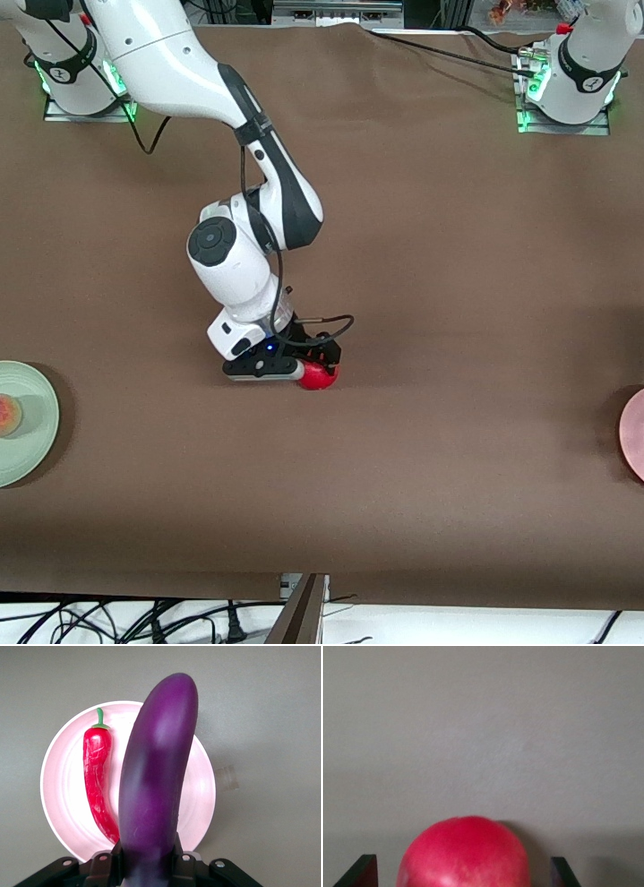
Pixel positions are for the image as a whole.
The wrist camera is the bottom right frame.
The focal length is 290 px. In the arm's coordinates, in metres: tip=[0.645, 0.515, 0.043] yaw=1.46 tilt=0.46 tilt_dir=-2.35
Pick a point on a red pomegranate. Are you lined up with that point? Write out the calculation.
Red pomegranate: at (464, 880)
Where the gripper would land: (466, 862)
Gap right in the image ≈ 0.011 m
Gap up in the image ≈ -0.003 m
Image right, in the arm's axes = (cos(yaw), sin(yaw)) = (cos(1.46), sin(1.46)) = (0.111, 0.994)
Image up, in the arm's axes = (-sin(yaw), cos(yaw)) = (-0.994, 0.111)
Move = gap right × image right + gap up × image up = 0.011 × (0.111, 0.994) + (-0.003) × (-0.994, 0.111) = (0.004, 0.011) m
New position = tip + move = (0.645, 0.515) + (0.004, 0.011) = (0.649, 0.526) m
Length of the move = √(0.004² + 0.011²) = 0.012 m
Lined up (within 0.02 m)? 0.012 < 0.02, so yes
